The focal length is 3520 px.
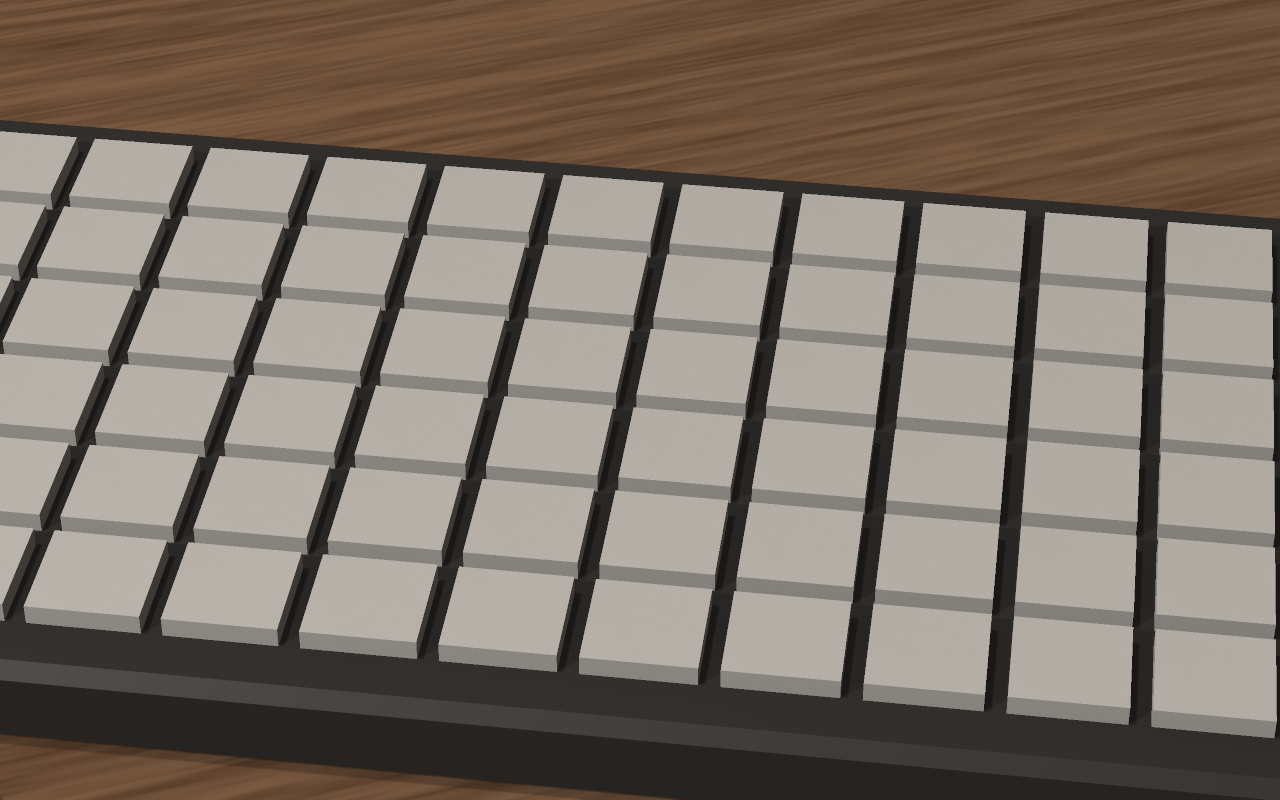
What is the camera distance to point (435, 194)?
558mm

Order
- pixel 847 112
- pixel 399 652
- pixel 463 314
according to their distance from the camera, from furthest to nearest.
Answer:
pixel 847 112
pixel 463 314
pixel 399 652

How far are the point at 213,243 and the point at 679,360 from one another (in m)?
0.077

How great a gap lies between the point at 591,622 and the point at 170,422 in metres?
0.075

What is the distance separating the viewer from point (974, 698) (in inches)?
18.26

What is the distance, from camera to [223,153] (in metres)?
0.562

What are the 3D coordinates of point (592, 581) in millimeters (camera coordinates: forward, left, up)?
(485, 7, -25)

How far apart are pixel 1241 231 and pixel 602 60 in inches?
4.95

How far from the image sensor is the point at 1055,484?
49.7cm

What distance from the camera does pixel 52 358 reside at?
520 mm

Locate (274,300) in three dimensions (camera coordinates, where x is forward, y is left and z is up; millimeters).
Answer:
(536, 56, 15)

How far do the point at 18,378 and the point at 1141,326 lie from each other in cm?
16.6

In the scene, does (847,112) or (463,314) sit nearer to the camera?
(463,314)

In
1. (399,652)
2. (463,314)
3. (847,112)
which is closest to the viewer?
(399,652)

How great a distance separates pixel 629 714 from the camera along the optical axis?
1.524 ft

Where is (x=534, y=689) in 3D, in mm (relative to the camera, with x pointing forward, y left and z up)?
(468, 14, -38)

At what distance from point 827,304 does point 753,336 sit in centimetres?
1.3

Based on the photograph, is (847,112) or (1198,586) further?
(847,112)

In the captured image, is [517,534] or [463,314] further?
[463,314]

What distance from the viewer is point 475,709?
1.529ft

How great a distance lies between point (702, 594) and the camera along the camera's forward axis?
1.571 ft

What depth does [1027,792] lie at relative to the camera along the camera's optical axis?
46.0 cm

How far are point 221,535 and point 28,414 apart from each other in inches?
1.57
